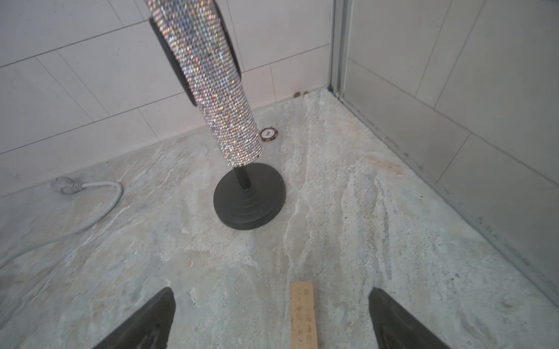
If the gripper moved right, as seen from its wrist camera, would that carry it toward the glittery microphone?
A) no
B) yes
A)
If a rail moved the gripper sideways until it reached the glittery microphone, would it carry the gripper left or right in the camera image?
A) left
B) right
A)
